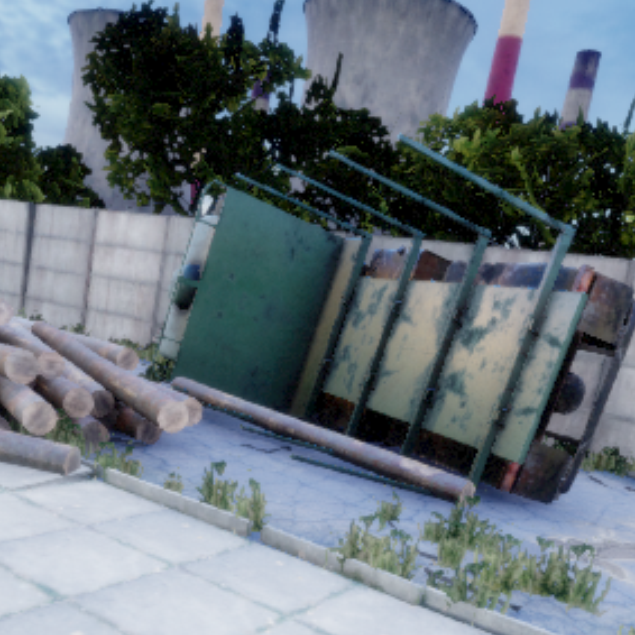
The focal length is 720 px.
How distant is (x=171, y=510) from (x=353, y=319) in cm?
655

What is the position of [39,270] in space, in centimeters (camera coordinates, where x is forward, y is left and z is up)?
(2277, 868, 132)

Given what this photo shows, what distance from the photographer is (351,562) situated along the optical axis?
5.26 m

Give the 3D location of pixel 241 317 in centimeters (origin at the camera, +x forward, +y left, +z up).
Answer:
(1262, 133, -8)

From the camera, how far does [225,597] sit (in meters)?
4.49

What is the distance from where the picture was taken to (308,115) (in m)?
23.2

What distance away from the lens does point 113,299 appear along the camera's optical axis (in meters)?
20.9

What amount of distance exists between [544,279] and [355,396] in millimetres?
3755

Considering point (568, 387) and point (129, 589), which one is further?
point (568, 387)

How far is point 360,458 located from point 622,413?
6895 mm

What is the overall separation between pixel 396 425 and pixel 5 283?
17222mm

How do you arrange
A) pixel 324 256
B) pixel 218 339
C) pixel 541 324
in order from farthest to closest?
pixel 324 256, pixel 218 339, pixel 541 324

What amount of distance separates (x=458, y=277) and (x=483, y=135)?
7646mm

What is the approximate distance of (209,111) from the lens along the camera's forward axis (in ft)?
73.4

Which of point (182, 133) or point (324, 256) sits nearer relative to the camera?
point (324, 256)

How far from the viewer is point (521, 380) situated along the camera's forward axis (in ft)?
28.2

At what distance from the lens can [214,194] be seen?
2376 centimetres

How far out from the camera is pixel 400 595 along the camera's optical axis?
5000mm

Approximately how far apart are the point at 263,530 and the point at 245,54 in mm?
22251

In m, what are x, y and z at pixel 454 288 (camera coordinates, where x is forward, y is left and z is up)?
(10.29, -1.86, 0.30)

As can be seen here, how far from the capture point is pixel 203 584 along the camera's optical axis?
4.65 metres

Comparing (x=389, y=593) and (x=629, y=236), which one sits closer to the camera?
(x=389, y=593)

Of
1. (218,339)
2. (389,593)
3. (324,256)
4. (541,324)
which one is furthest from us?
(324,256)
